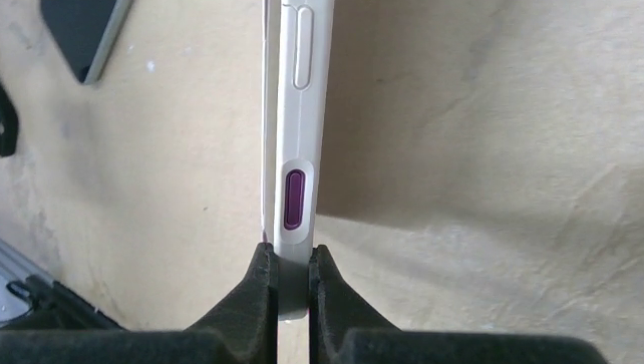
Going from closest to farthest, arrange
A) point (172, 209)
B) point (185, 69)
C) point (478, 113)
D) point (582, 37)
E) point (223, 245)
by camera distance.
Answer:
point (582, 37) → point (478, 113) → point (185, 69) → point (223, 245) → point (172, 209)

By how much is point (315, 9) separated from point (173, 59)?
6.51 inches

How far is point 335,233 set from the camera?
0.197 m

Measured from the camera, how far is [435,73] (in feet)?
0.500

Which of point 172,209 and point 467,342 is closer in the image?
point 467,342

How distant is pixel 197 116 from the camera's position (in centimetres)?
23.7

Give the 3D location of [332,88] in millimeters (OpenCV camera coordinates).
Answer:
(4, -37, 179)

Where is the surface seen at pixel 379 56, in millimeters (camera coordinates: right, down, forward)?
(21, -46, 163)

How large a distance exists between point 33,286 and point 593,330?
569 millimetres

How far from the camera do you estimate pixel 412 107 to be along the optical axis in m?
0.160

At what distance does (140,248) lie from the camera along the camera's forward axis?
12.67 inches

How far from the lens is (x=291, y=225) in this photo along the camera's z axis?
0.381 feet

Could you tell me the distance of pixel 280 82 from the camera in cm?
9.9

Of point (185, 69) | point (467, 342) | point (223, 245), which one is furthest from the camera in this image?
point (223, 245)

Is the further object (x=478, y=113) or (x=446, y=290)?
(x=446, y=290)

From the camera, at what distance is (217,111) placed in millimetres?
226

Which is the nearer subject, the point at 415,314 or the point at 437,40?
the point at 437,40

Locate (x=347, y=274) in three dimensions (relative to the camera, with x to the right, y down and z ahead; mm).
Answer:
(12, 42, 199)

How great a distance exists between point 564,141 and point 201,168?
0.182 meters

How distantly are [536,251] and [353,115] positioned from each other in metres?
0.082

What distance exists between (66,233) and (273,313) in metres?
0.399

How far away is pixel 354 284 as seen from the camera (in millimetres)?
198

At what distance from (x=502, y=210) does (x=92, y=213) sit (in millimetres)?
332
